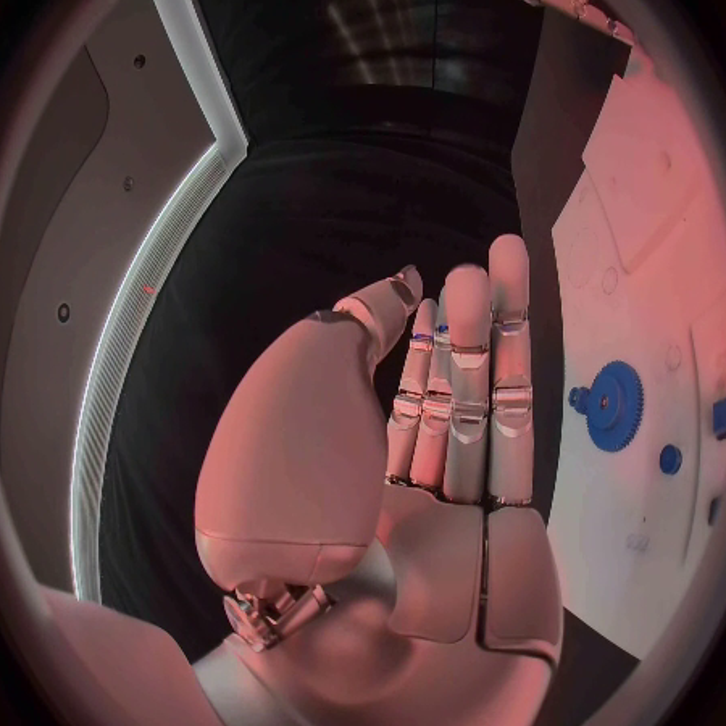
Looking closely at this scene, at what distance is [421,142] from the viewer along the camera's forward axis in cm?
84.2

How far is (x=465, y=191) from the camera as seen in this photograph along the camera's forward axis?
739mm

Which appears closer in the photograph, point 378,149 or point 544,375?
point 544,375

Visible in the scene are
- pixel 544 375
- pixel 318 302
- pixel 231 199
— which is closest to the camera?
pixel 544 375

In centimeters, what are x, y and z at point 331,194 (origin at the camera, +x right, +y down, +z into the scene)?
(-13.7, -57.6, 83.2)

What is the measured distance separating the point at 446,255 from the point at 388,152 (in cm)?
55.7

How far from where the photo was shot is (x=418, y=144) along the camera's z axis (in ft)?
2.762

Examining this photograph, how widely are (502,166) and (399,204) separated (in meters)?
0.575

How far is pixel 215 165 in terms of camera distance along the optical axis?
0.969 metres

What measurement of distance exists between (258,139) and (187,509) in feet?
5.592

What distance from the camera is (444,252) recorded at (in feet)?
2.246

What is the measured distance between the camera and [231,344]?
0.732m

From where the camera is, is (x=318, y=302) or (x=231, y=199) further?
(x=231, y=199)

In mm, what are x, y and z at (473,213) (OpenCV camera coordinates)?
(424, -459, 708)

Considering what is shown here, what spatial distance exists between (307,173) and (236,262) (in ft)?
1.587

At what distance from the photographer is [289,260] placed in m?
0.776

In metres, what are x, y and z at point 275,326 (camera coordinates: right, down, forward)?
(-0.301, -0.099, 0.717)

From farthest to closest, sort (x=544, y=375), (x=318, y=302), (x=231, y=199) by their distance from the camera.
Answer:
(x=231, y=199) → (x=318, y=302) → (x=544, y=375)

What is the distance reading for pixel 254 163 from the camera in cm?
104.2

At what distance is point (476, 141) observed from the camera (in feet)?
2.455

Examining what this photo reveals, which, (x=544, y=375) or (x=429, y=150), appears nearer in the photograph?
(x=544, y=375)

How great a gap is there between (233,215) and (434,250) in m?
0.998

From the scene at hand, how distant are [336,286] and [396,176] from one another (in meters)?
0.496
